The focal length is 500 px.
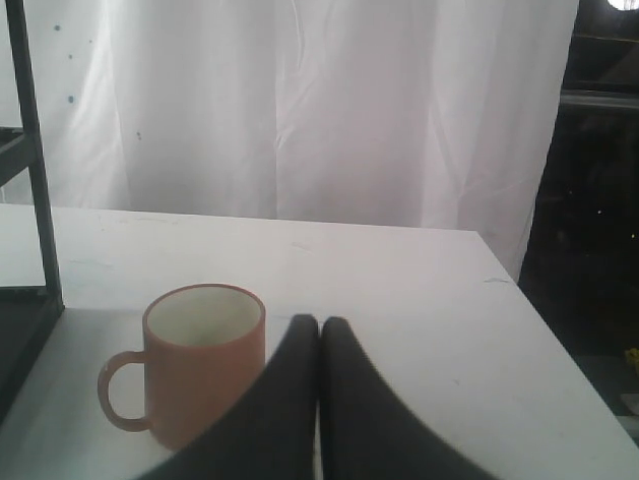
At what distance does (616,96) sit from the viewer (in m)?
1.248

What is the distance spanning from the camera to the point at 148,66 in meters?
0.749

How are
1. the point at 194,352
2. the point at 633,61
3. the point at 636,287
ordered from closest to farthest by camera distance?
the point at 194,352 → the point at 633,61 → the point at 636,287

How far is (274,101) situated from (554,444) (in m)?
0.585

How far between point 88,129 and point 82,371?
49.7cm

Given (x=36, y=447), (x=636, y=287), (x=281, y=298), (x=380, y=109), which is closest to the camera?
(x=36, y=447)

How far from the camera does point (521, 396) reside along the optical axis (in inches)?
16.81

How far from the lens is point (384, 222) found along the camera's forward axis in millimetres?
853

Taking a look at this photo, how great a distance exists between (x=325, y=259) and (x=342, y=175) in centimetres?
22.3

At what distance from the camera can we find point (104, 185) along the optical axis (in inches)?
32.44

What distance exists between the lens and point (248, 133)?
0.788m

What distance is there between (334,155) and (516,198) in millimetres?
319

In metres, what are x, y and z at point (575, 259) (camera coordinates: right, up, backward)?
(1.055, -0.080, -2.085)

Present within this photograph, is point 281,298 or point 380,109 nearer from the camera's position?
point 281,298

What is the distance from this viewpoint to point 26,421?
0.367m

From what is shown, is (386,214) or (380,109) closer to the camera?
(380,109)

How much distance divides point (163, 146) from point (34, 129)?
1.216ft

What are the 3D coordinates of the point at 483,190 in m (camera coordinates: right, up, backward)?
(0.274, 0.083, -0.837)

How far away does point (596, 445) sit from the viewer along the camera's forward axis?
0.381m

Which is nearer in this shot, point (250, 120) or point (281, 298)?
point (281, 298)

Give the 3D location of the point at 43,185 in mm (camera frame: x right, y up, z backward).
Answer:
(-242, 48, -442)

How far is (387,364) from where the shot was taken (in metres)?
0.452

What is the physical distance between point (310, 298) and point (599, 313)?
1778 millimetres
